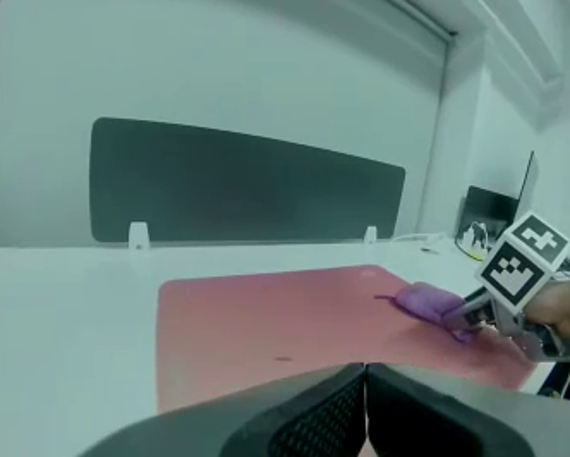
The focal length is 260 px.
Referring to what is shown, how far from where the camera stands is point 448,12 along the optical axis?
801mm

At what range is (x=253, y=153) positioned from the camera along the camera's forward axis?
1.851ft

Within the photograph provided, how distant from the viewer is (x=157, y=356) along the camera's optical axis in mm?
249

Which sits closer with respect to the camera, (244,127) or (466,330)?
(466,330)

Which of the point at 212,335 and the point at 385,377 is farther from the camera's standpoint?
the point at 212,335

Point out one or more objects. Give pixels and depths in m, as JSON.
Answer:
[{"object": "cloth", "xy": [430, 306], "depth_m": 0.331}]

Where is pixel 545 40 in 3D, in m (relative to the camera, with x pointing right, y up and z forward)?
(1.377, 1.145, 0.811)

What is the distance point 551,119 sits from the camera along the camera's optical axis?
3.614ft

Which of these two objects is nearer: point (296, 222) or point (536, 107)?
point (296, 222)

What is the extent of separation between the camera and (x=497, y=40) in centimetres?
83.0

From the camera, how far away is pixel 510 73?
3.078 feet

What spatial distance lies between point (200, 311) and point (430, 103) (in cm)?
123.7

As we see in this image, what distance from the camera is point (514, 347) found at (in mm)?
243

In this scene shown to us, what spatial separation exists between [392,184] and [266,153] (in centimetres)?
39.0

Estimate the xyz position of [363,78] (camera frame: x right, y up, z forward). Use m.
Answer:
(0.268, 0.577, 0.880)

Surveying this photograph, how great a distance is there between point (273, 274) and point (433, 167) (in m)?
1.008

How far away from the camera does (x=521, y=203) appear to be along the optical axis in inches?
31.69

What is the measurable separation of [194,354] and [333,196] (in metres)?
0.508
